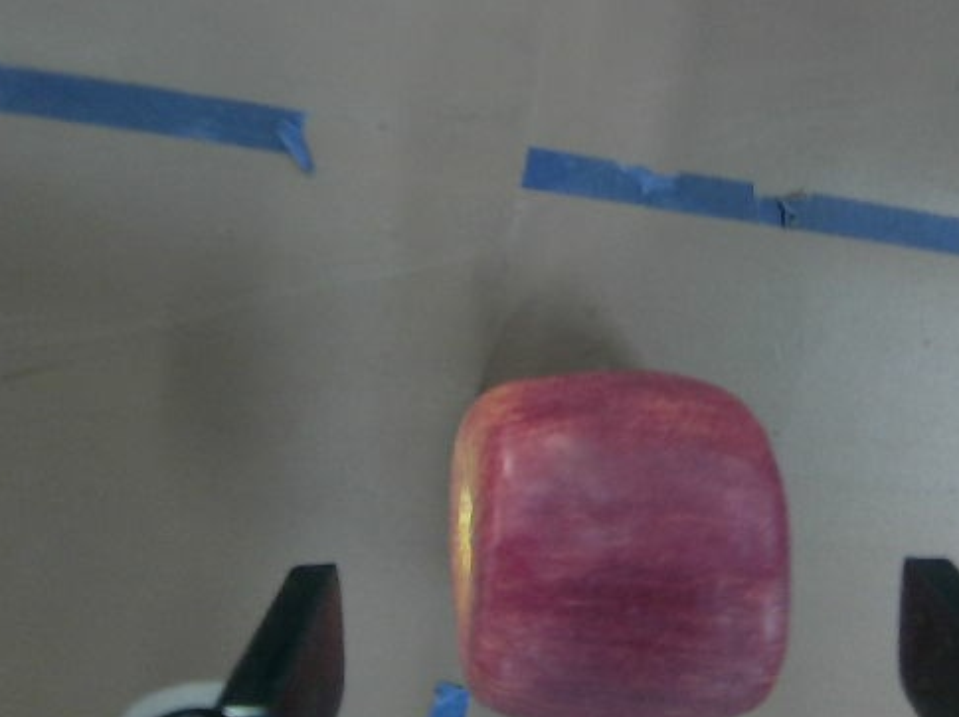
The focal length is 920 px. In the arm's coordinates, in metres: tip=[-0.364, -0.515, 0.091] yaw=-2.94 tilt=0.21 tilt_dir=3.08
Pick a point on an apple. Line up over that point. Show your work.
Apple: at (619, 516)
Spot straight below the gripper: (581, 517)
Error right in the picture ≈ 0.009 m
Error up in the picture ≈ -0.001 m
Picture right, in the arm's axes = (cos(yaw), sin(yaw)) = (cos(-2.94), sin(-2.94)) = (-0.980, -0.200)
Picture up, in the arm's axes = (-sin(yaw), cos(yaw)) = (0.200, -0.980)
Move = error right × picture right + error up × picture up = 0.009 × (-0.980, -0.200) + (-0.001) × (0.200, -0.980) = (-0.009, -0.001) m
Target = tip + move = (-0.364, -0.515) + (-0.009, -0.001) = (-0.373, -0.516) m
Distance to move = √((-0.009)² + (-0.001)²) = 0.009 m
Lined up before moving (within 0.02 m)? 0.009 < 0.02, so yes
